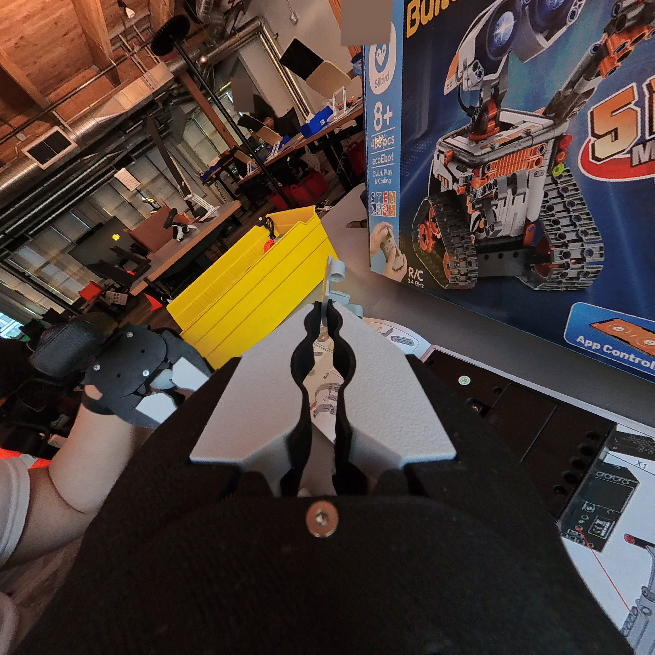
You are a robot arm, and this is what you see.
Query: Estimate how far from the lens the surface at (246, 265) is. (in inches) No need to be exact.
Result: 23 inches
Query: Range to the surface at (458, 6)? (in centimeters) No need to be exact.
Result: 17 centimeters
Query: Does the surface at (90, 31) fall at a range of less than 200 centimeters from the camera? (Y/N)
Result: N
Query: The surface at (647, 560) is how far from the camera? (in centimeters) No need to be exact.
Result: 12 centimeters
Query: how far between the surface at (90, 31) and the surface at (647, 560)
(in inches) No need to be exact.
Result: 267 inches
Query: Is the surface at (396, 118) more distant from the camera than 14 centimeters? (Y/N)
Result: Y
